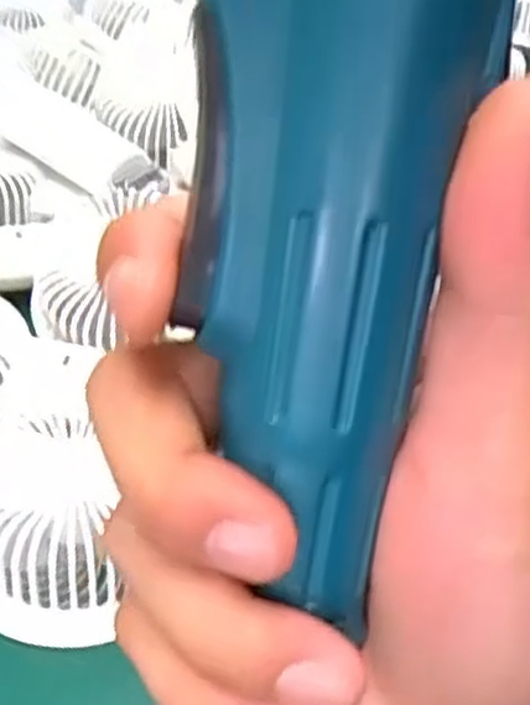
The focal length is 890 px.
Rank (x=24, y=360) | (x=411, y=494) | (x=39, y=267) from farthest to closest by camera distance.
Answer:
(x=39, y=267), (x=24, y=360), (x=411, y=494)

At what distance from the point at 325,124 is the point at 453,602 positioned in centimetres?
8.2

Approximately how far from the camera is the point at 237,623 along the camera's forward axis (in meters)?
0.149

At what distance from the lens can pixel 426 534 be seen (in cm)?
15.2

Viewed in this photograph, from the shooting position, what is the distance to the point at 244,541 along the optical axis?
0.144 metres

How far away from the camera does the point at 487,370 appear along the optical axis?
0.467ft

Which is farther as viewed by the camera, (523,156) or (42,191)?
(42,191)

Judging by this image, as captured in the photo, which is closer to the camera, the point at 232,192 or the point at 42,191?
the point at 232,192

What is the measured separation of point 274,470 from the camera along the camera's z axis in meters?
0.148

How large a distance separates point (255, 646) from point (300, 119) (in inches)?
3.35

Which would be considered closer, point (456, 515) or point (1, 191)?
point (456, 515)

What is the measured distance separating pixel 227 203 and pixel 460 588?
75 mm

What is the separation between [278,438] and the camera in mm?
147

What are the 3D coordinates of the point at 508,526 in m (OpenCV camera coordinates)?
(0.040, 0.028, 0.146)

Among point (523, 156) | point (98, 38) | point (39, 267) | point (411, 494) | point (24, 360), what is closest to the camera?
point (523, 156)

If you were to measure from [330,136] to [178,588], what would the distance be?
0.257ft

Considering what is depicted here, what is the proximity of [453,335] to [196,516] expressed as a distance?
0.050 m

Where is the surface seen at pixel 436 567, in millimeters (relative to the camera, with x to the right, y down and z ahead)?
(29, 37, 153)

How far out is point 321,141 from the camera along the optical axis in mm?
135

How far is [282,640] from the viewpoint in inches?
5.87

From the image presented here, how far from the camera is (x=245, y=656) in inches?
5.83

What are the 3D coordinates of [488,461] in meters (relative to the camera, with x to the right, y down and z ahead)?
(0.036, 0.018, 0.146)
